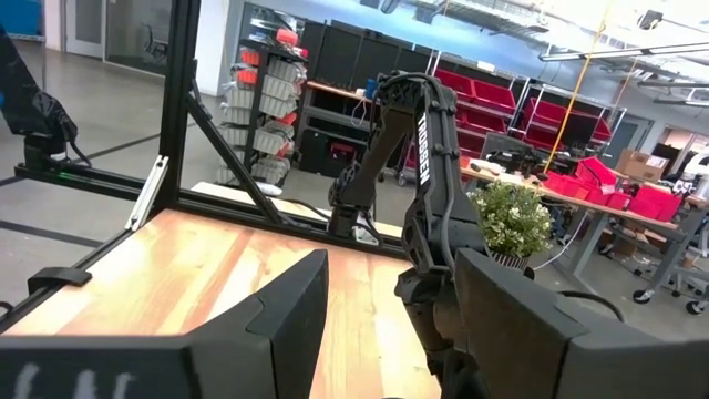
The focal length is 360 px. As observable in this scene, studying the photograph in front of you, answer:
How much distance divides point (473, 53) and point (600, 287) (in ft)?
8.141

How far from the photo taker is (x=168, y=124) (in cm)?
60.1

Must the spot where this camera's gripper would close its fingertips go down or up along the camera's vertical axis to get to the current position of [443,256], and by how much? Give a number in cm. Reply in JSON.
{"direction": "down", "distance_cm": 3.0}

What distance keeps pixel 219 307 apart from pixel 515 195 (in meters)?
0.474

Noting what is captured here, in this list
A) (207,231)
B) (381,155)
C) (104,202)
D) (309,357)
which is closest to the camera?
(309,357)

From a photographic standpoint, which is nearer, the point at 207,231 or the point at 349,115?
the point at 207,231

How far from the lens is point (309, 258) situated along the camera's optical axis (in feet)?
0.316

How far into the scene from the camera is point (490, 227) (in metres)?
0.574

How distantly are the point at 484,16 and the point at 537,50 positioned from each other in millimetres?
673

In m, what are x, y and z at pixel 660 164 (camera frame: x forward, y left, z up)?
(2.590, -2.232, 0.268)

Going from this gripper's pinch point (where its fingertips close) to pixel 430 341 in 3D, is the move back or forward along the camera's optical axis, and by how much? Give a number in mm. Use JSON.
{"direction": "forward", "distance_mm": 216}

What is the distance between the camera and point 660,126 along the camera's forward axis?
377.8 centimetres

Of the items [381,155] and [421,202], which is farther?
[381,155]

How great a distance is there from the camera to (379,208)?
2.754m

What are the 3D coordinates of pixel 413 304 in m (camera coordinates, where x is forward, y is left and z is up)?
(0.328, -0.053, -0.095)

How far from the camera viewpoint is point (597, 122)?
3232 mm

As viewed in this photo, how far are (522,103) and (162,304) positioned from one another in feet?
12.139

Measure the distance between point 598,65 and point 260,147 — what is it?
11.984ft

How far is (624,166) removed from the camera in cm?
269.2

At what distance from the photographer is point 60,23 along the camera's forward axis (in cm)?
406.5

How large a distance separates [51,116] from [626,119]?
4743 millimetres

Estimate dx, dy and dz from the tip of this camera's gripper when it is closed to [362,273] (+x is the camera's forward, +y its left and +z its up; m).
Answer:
(0.516, -0.001, -0.107)

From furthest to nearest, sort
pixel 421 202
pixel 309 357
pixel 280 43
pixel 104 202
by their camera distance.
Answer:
pixel 280 43 → pixel 104 202 → pixel 421 202 → pixel 309 357

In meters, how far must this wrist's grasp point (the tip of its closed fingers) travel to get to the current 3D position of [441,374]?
0.268

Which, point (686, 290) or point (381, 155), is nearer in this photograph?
point (381, 155)

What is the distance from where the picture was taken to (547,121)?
11.400 feet

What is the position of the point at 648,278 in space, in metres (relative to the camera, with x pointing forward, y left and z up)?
(2.799, -2.315, -0.613)
